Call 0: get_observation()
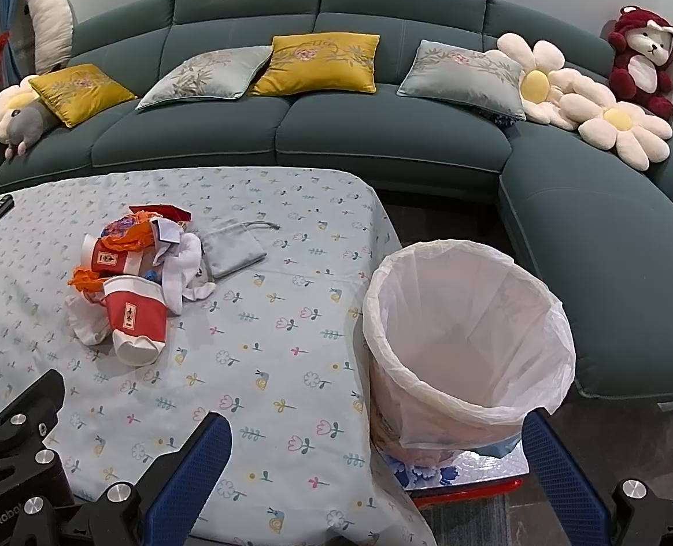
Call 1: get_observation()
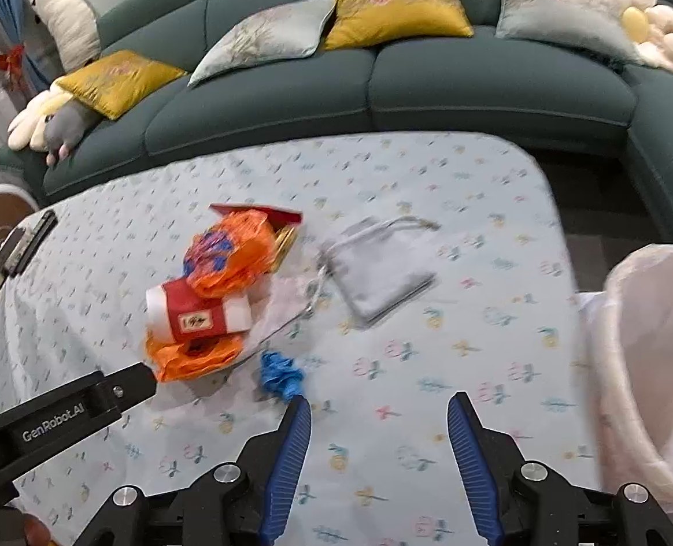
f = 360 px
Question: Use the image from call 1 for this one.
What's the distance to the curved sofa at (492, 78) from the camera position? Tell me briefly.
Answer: The curved sofa at (492, 78) sits about 71 cm away.

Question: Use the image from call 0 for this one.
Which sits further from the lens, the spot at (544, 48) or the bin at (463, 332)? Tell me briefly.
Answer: The spot at (544, 48).

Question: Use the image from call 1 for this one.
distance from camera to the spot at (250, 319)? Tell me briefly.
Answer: Approximately 29 cm.

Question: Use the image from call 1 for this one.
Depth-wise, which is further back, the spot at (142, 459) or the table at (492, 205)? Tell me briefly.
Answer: I'd go with the table at (492, 205).

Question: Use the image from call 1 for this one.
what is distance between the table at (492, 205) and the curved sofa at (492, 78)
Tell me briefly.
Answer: Around 57 cm, point to point.

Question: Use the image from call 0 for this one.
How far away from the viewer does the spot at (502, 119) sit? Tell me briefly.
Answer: About 106 cm from the camera.

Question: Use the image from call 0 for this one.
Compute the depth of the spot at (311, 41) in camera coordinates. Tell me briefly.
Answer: Somewhere near 117 cm.

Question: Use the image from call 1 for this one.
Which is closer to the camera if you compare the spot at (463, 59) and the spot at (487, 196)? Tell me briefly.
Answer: Looks like the spot at (487, 196).

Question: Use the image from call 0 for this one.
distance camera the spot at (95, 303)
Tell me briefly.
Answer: Roughly 35 cm from the viewpoint.

